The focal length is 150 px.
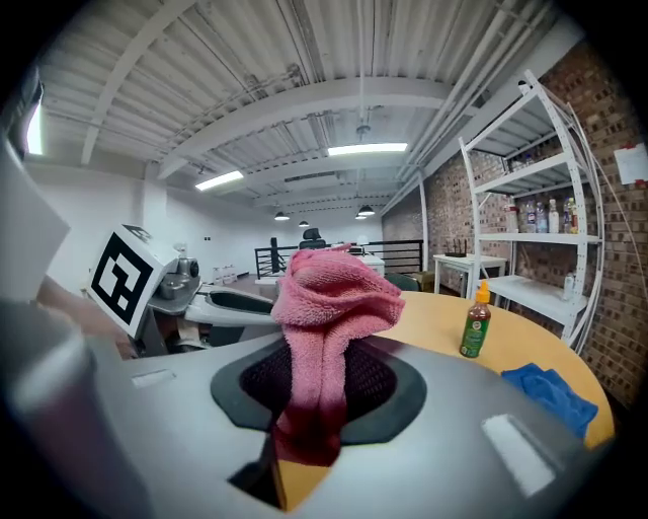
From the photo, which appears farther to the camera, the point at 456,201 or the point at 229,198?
the point at 229,198

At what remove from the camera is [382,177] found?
12.772ft

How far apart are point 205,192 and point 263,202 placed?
80.59 inches

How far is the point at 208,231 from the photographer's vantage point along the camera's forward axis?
12.290ft

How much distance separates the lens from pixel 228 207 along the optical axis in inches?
174.36

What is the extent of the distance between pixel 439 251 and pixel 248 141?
421.8 centimetres

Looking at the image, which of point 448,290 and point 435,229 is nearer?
point 448,290

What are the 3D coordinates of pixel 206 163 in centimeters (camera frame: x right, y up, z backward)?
(-256.6, 202.9, -258.0)

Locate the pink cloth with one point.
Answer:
(330, 290)

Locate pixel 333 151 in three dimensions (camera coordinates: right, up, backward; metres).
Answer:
(0.163, 1.548, -2.015)

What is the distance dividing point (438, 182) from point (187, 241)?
5732mm

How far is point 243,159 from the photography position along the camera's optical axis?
2.815 m

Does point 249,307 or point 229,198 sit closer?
point 249,307

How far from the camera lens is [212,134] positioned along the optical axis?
159.7cm

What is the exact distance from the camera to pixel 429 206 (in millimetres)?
2842

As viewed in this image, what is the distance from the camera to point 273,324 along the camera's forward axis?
0.124 meters

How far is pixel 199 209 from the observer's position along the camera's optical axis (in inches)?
134.12

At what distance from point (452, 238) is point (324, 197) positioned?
398.2cm
